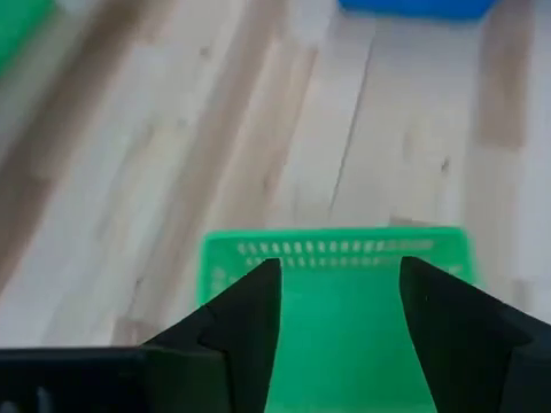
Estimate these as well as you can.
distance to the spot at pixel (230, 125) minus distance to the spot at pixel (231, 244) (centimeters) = 9.7
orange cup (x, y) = not found
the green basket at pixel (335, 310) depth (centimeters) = 24.1
